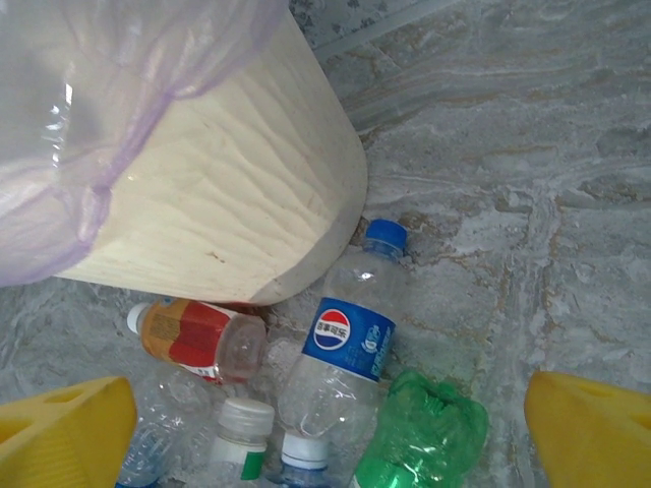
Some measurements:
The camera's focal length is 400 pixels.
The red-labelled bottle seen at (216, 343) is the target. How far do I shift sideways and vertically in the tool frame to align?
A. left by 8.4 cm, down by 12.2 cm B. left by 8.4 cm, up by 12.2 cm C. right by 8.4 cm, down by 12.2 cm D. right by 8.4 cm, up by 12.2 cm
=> A
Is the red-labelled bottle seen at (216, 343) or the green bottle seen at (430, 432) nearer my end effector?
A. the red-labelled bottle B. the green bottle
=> B
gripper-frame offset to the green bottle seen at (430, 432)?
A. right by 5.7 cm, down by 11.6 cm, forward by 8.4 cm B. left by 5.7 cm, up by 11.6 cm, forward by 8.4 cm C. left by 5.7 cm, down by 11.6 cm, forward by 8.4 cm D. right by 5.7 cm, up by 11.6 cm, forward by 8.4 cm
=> A
